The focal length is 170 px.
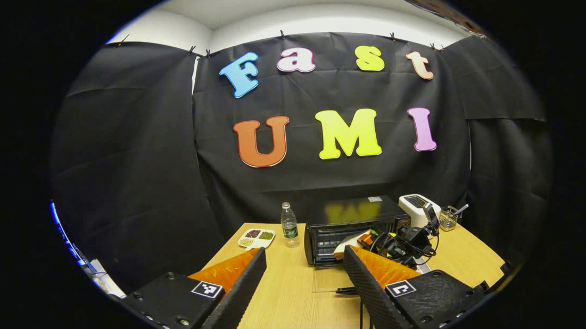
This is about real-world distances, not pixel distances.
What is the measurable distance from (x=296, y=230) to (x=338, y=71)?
93.5 centimetres

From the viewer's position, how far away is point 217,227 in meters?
0.884

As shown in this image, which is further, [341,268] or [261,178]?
[261,178]

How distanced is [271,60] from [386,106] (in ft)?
2.387

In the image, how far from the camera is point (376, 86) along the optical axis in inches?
30.67

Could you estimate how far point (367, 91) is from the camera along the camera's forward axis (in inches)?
31.14

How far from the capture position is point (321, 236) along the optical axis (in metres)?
0.563

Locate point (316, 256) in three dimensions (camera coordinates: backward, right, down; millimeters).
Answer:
(-461, 69, 330)

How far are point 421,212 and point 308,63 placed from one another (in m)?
0.993

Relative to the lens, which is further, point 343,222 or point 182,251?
point 182,251

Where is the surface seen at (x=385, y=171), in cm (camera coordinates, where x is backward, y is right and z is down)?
(-76.6, 46.2, 3.7)

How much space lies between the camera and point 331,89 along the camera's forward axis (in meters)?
0.819

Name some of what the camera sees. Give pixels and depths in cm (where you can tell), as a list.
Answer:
- lowered door (332, 279): 38.4 cm
- desk (287, 311)
- electric oven (351, 227): 41.4 cm

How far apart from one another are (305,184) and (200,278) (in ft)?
2.533

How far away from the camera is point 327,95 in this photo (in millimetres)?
826

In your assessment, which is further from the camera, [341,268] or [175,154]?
[175,154]

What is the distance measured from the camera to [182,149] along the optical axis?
744 mm

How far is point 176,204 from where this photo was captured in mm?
679
